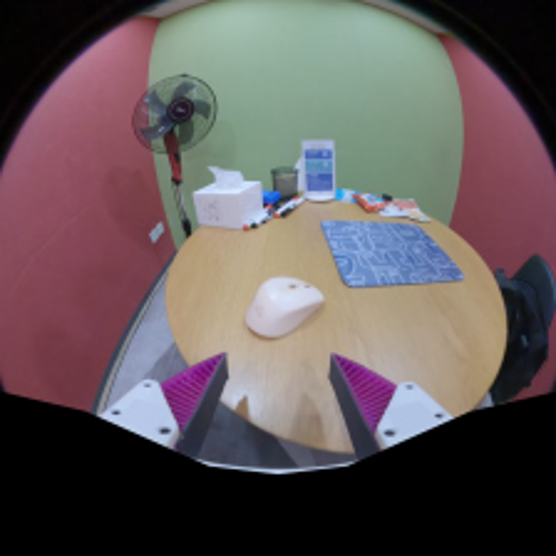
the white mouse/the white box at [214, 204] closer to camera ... The white mouse.
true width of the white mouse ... 9.3cm.
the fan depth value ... 67.1cm.
